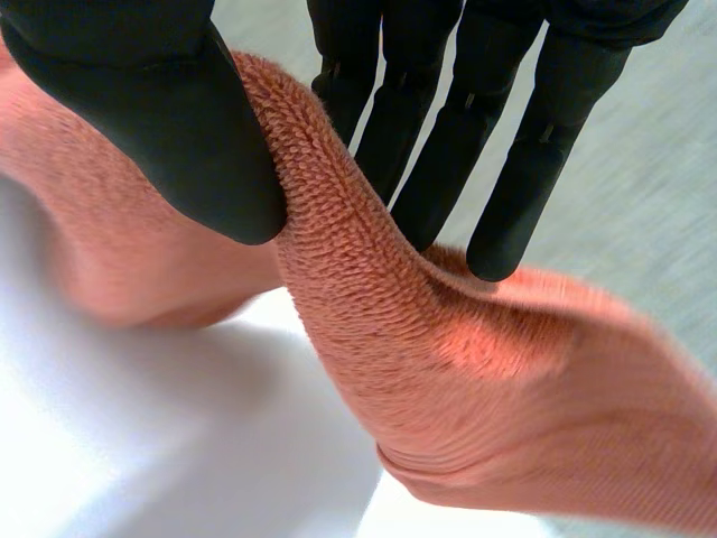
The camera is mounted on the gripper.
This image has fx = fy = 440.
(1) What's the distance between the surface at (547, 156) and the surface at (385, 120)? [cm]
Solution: 4.7 centimetres.
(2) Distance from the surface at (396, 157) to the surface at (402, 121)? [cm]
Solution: 1.1 centimetres.
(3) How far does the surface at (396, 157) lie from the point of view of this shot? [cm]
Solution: 13.5 centimetres.
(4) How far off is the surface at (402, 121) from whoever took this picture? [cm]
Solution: 13.2 centimetres.
